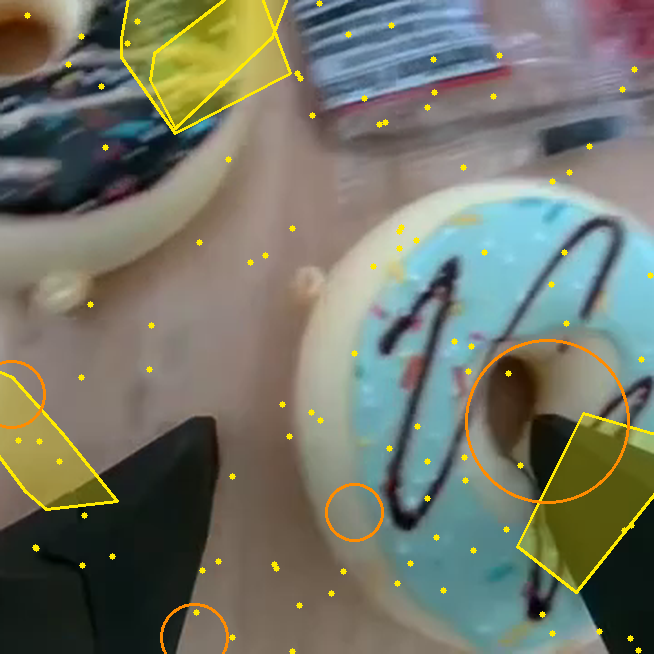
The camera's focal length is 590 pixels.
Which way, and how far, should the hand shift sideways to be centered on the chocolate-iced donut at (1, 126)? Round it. left: 5 cm
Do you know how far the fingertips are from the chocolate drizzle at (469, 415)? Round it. approx. 2 cm
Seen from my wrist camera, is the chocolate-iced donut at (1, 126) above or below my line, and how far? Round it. up: 5 cm
